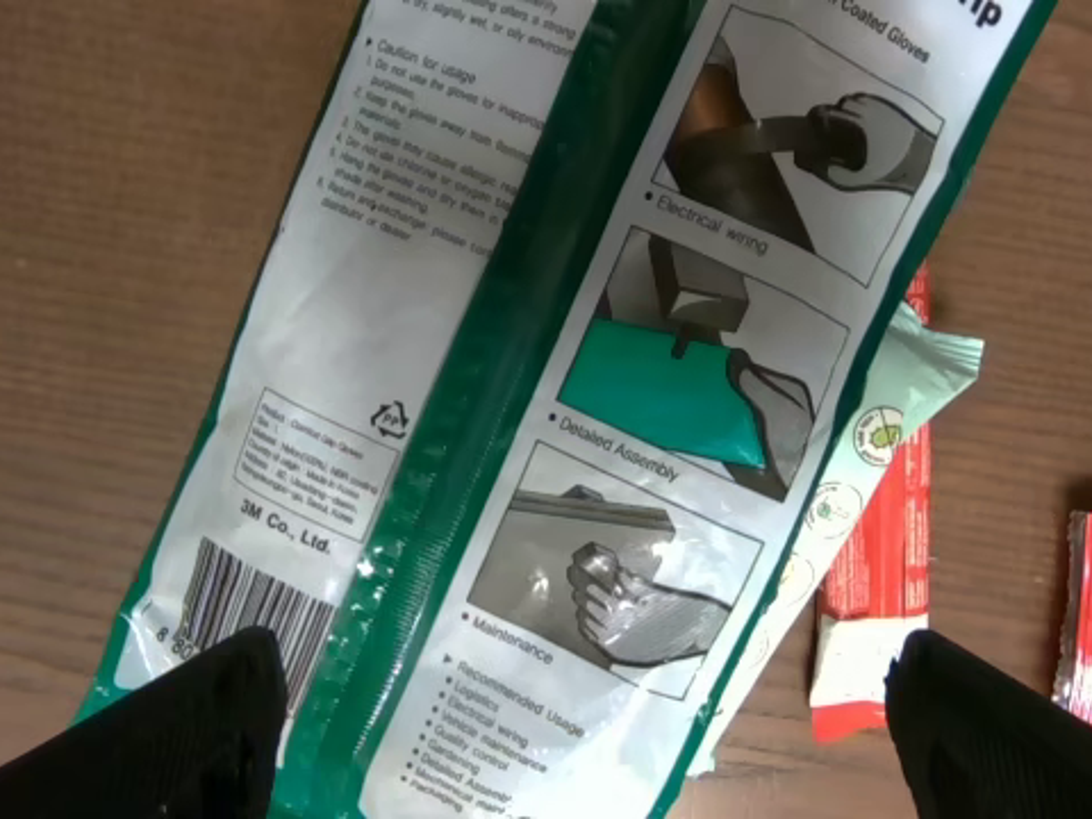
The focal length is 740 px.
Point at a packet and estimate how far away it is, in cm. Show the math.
Location: (422, 447)
Edges: (281, 226), (813, 479)
Span in the image = √((813 − 281)² + (479 − 226)²) = 589 px
Actual span ≈ 12.7 cm
Distance = focal length × actual span / span in the image = 740 × 12.7 / 589 = 16.0 cm
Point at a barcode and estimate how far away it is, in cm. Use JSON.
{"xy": [240, 599], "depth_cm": 16.5}
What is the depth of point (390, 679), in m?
0.161
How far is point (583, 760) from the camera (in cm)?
15.7
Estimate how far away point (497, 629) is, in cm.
15.7
